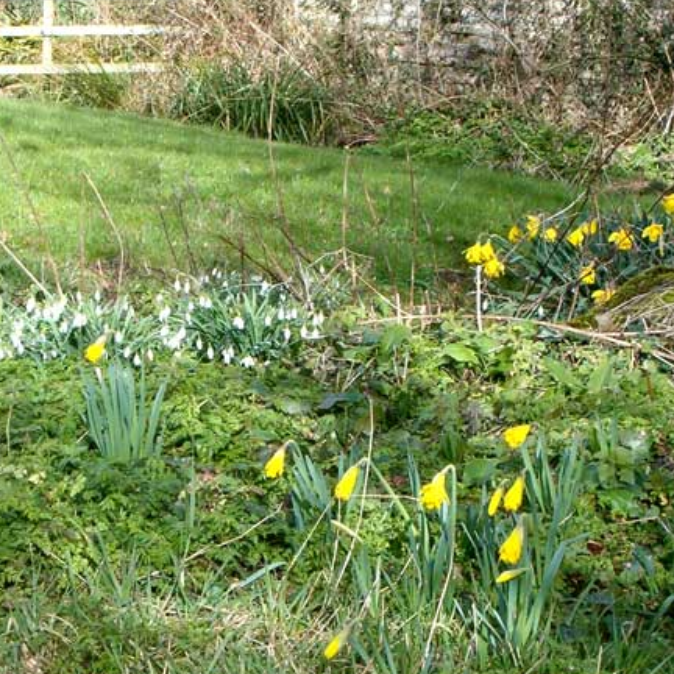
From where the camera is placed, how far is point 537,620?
3.00 meters

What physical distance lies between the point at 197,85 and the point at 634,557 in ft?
33.9

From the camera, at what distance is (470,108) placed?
13.5 metres

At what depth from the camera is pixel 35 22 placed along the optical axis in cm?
1616

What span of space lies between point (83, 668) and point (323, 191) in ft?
20.7

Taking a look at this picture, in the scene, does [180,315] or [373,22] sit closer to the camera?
[180,315]

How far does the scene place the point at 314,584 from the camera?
11.0 feet

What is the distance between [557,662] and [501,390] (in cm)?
164

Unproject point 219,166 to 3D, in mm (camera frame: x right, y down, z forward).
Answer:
(-853, -1237, 10067)

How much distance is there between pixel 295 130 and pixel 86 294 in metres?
7.39

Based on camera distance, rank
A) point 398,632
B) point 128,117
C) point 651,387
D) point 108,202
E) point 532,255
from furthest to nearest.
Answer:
point 128,117
point 108,202
point 532,255
point 651,387
point 398,632

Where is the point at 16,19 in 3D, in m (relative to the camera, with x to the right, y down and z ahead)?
(-3.68, -3.64, 16.09)

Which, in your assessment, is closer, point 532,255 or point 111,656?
point 111,656

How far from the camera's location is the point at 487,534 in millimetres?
3201

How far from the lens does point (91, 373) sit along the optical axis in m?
4.34

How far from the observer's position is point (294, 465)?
3953 millimetres

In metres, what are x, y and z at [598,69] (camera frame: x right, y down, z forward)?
(2.54, -2.60, 13.37)

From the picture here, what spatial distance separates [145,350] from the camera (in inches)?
189

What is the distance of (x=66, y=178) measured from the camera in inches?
360

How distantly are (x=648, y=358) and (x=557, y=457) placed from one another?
1.24m

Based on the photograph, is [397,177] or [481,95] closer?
[397,177]

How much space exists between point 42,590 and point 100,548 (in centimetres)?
20

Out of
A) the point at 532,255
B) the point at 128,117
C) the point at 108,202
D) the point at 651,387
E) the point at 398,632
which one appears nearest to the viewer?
the point at 398,632
